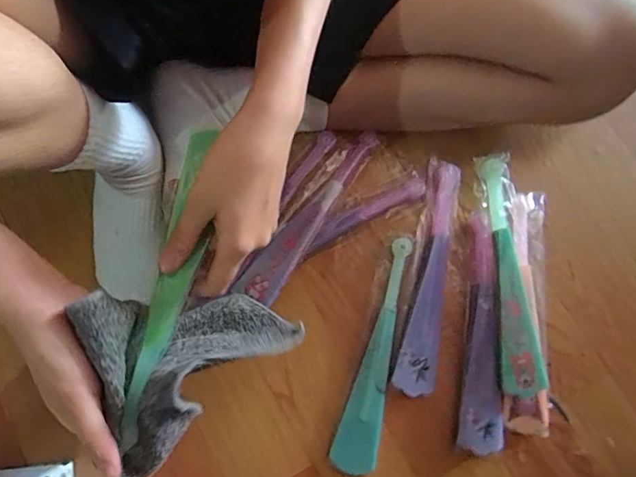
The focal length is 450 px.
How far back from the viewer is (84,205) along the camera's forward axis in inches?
19.28

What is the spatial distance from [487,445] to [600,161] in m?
0.33

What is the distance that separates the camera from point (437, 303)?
1.519ft

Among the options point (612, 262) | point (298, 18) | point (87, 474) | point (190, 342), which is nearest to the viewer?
point (298, 18)

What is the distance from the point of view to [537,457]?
0.44 m

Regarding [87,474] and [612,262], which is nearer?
[87,474]

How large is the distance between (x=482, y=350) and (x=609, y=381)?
128 millimetres

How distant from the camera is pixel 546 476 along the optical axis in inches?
17.12

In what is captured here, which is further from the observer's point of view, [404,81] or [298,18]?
[404,81]

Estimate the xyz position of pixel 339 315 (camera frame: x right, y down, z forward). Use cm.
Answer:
(2.2, 8.0, 46.4)

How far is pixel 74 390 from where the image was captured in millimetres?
276

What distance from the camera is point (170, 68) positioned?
0.44 metres

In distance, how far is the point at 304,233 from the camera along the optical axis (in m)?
0.46

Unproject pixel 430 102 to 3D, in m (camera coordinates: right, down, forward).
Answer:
(0.110, -0.134, 0.453)

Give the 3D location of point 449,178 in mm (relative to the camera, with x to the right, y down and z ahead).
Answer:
(137, -63, 480)

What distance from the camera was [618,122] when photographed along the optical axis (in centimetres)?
51.1

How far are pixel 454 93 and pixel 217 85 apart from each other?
0.23 m

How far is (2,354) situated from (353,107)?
0.45 m

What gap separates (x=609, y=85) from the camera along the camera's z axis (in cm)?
40.8

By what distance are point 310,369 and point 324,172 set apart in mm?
208

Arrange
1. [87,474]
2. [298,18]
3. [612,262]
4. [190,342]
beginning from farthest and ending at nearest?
1. [612,262]
2. [87,474]
3. [190,342]
4. [298,18]

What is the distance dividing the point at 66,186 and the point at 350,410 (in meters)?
0.38
